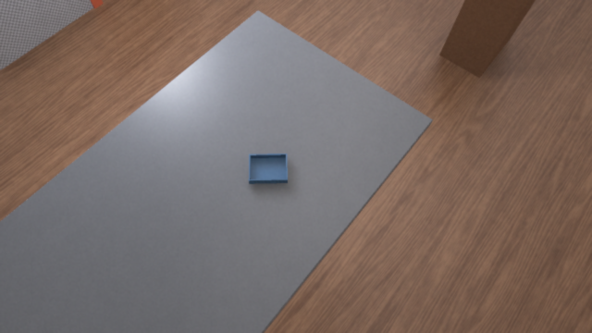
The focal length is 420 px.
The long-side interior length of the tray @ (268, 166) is 8 cm.
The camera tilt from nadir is 27 degrees.
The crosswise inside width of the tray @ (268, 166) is 6 cm.
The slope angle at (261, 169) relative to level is 0 degrees.
